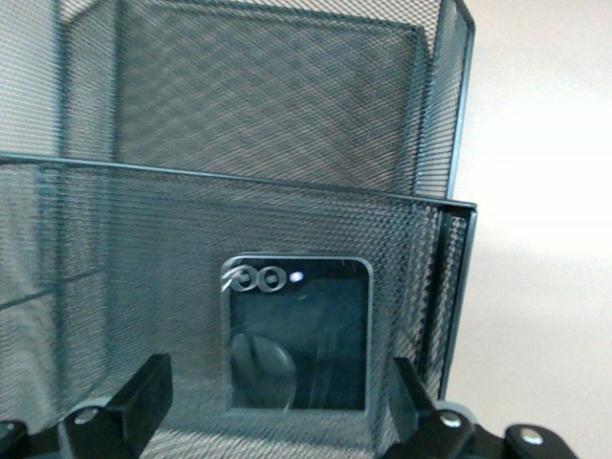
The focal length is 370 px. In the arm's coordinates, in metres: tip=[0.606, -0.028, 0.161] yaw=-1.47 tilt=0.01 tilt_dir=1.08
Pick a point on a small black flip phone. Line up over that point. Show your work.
Small black flip phone: pixel (296, 335)
Going straight down, the gripper lands at: (286, 345)
Offset right in the image ≈ 0.006 m
Offset up in the image ≈ 0.005 m
Image right, in the arm's axes = (cos(yaw), sin(yaw)) = (cos(-1.47), sin(-1.47)) = (0.101, -0.995)
Image up, in the arm's axes = (-sin(yaw), cos(yaw)) = (0.995, 0.101)
Move = offset right × image right + offset up × image up = 0.006 × (0.101, -0.995) + 0.005 × (0.995, 0.101) = (0.006, -0.005) m
Goal = tip + move = (0.606, -0.028) + (0.006, -0.005) = (0.612, -0.033) m
Length of the move = √(0.006² + (-0.005)²) = 0.008 m
Already lined up (within 0.02 m)? 0.008 < 0.02, so yes
